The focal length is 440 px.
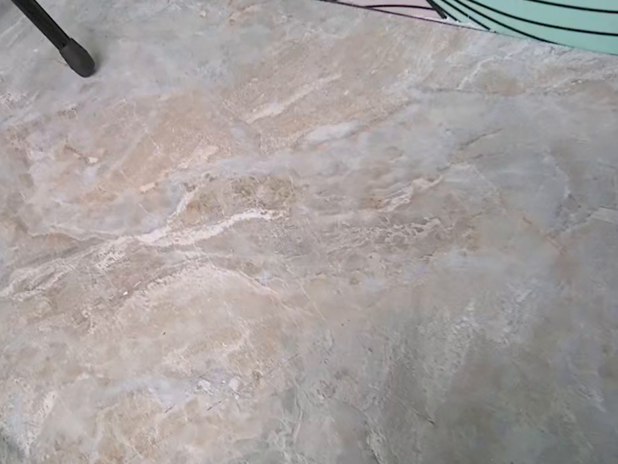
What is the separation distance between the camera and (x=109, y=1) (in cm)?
36.1

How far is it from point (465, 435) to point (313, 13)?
280mm

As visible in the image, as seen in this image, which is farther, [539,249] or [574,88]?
[574,88]

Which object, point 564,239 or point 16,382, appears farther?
point 564,239

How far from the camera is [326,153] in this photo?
0.285 meters

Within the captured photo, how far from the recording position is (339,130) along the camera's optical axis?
0.293 meters

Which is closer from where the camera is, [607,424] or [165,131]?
[607,424]

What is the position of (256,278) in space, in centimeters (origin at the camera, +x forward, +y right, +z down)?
(24.5, -3.0, 2.4)

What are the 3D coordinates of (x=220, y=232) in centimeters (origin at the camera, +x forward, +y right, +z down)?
(25.9, -5.3, 0.1)

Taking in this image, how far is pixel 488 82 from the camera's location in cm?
31.1

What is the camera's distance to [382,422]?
21.0cm

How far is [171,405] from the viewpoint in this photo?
0.694 feet

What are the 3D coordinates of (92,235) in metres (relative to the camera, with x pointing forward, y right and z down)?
(0.258, -0.134, 0.002)

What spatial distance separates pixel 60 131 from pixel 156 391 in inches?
7.57

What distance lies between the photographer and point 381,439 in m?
0.207

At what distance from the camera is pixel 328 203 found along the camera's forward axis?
268mm

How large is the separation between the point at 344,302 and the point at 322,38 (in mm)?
187

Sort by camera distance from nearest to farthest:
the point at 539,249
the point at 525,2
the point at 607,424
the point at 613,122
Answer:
the point at 607,424, the point at 539,249, the point at 613,122, the point at 525,2

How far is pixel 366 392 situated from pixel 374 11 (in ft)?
0.831

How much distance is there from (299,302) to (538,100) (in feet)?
0.619

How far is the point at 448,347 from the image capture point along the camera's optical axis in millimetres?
228

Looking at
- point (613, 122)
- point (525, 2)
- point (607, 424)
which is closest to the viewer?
point (607, 424)

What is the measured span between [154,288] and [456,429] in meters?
0.166
